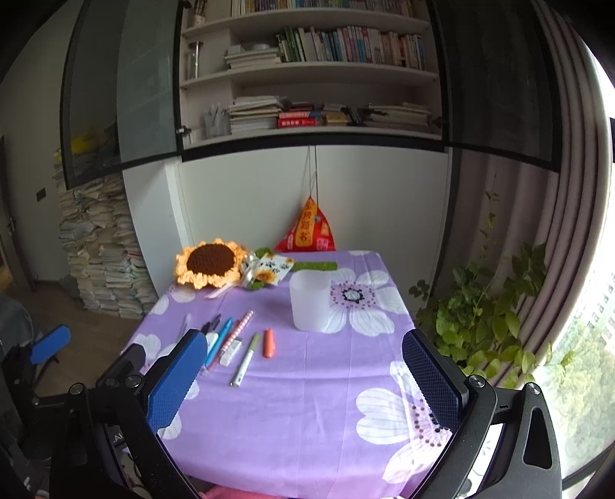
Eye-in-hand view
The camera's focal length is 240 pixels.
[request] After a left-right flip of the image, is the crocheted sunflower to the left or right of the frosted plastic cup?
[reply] Right.
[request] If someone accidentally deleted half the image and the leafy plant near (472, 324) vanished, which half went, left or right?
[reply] Right.
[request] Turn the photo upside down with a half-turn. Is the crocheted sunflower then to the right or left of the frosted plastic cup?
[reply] Right.
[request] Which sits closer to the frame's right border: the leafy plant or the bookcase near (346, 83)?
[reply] The leafy plant.
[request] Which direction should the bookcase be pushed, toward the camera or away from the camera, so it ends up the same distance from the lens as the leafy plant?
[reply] Toward the camera.
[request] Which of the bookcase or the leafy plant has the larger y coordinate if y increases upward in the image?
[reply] The bookcase.
